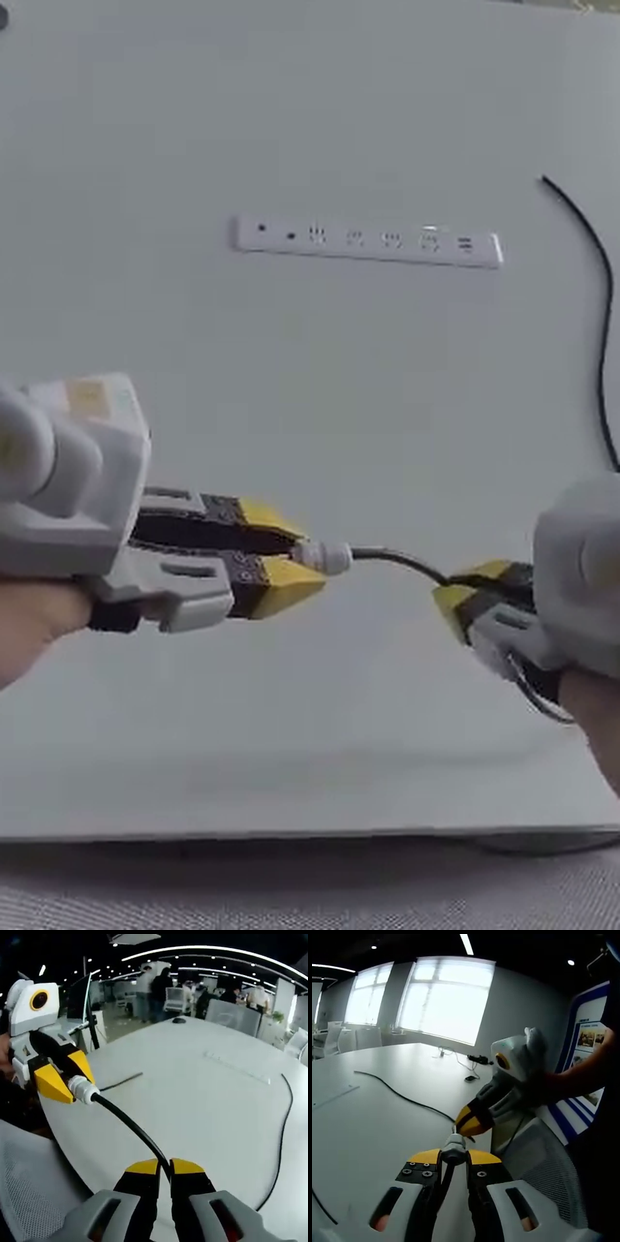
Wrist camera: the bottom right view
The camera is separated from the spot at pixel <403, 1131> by 35 cm.
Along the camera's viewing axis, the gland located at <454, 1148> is 11 cm out.
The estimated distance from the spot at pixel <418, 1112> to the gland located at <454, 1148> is 38 cm.
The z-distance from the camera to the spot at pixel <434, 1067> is 100 cm.
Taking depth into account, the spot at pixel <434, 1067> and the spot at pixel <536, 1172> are 94 cm apart.
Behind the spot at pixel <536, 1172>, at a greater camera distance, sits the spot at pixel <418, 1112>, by 22 cm.
